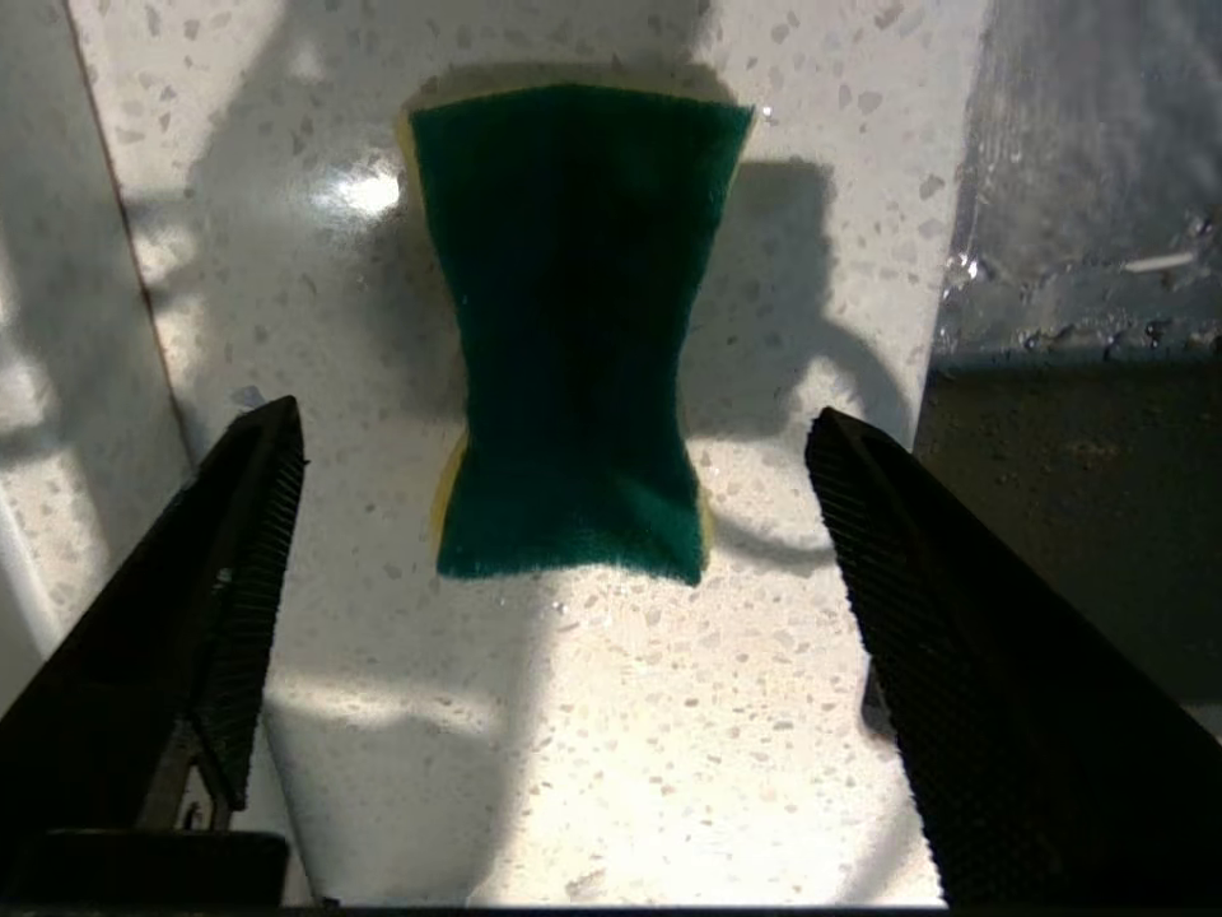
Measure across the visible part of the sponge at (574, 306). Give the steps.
Real size ≈ 9.5 cm
Opposite edges: (567, 566), (581, 86)
Apparent size = √((581 - 567)² + (566 - 86)²) = 480 px
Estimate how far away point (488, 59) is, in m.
0.155
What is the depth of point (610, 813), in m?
0.245
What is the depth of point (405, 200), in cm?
16.8
